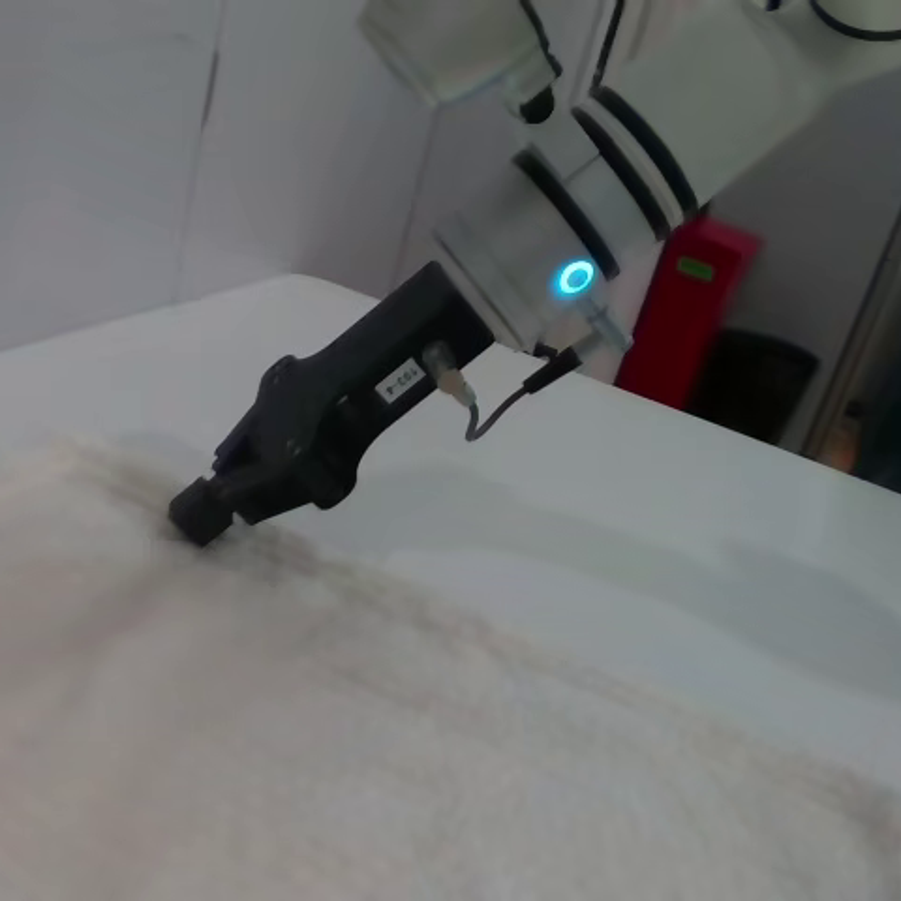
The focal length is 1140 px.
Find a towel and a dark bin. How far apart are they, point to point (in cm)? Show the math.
Towel: pixel (280, 734), depth: about 37.0 cm
Dark bin: pixel (761, 385), depth: about 263.4 cm
Gap in the image plane: about 90.5 cm
Depth gap = 263.4 - 37.0 = 226.4 cm
Total distance = sqrt(gap in the image plane^2 + depth gap^2) = sqrt(90.5^2 + 226.4^2) = 243.8 cm
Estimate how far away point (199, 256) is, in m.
0.740
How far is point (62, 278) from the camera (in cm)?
62.2
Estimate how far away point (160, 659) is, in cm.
39.2
